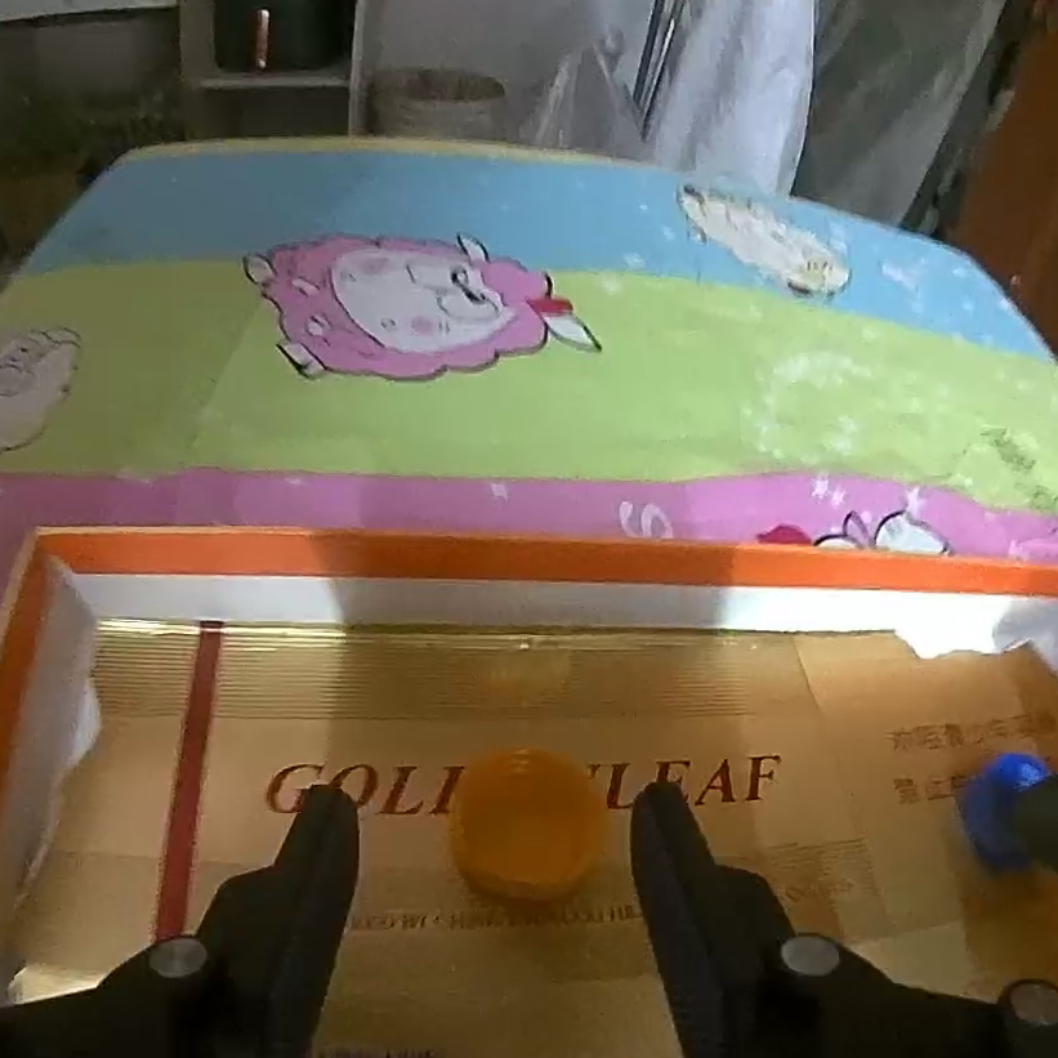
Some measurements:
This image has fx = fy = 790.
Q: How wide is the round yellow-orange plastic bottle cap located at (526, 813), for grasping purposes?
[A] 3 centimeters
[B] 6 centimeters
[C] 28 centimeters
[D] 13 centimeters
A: [A] 3 centimeters
